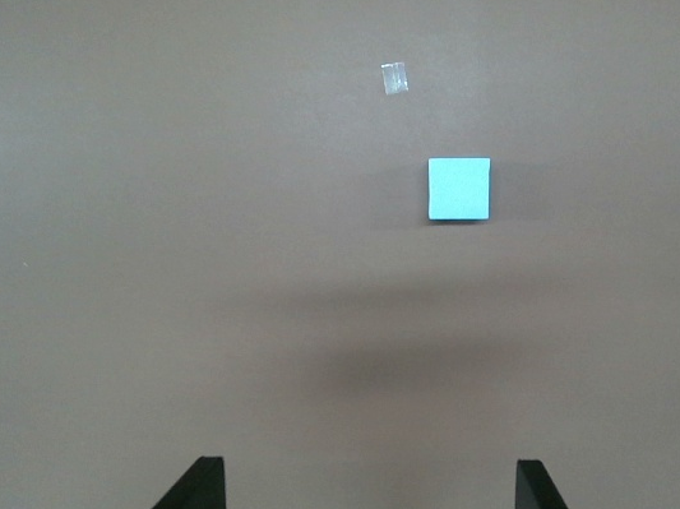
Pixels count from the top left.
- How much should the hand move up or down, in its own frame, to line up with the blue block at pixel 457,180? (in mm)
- up 135 millimetres
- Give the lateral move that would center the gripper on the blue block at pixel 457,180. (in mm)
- right 64 millimetres
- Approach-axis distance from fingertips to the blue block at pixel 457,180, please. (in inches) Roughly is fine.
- about 14 inches
